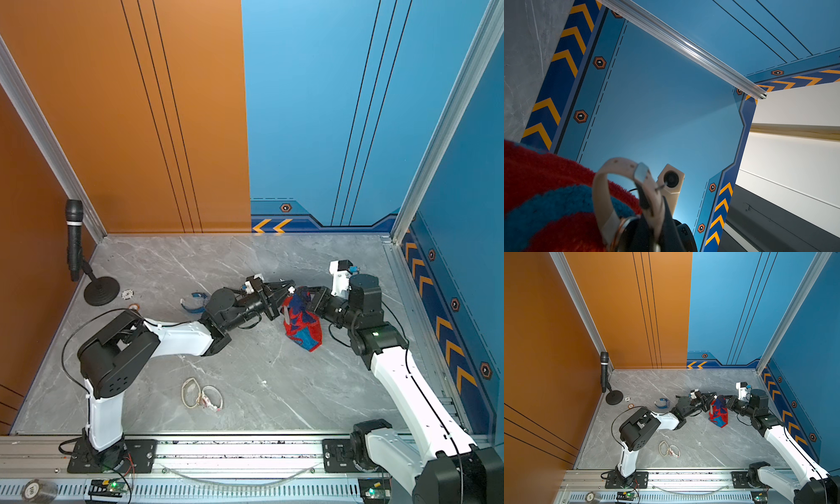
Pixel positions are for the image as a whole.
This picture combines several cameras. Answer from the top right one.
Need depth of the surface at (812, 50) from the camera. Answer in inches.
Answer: ~20.2 in
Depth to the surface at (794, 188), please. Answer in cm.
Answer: ~155.6 cm
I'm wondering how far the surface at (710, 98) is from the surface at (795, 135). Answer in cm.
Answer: ~133.8 cm
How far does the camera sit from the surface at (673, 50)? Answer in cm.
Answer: ~61.8 cm
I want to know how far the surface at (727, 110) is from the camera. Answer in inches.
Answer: ~30.3 in
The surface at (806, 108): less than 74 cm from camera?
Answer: no
